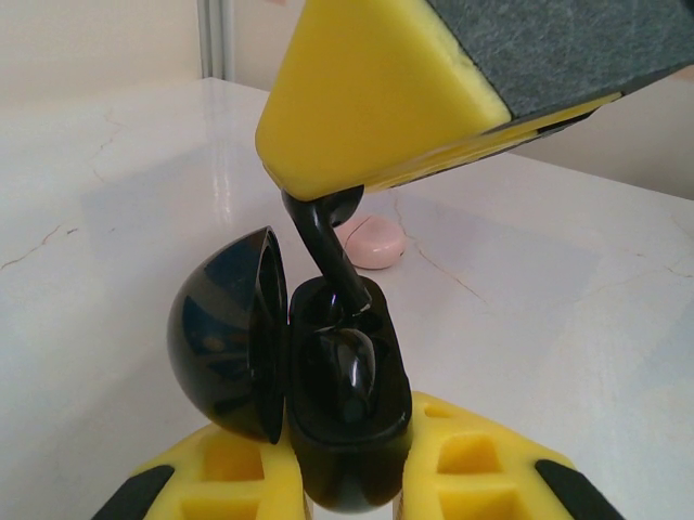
[request] How wide is the lid at (228,319), so I know how far to open the claw in m?
[reply] 0.022 metres
[request] Do you think the lid at (228,319) or the pale pinkish round disc at (372,238) is closer to the camera?
[reply] the lid
[request] Compute the norm of the vector from the pale pinkish round disc at (372,238) to the lid at (228,319). Answer in m.
[reply] 0.213 metres
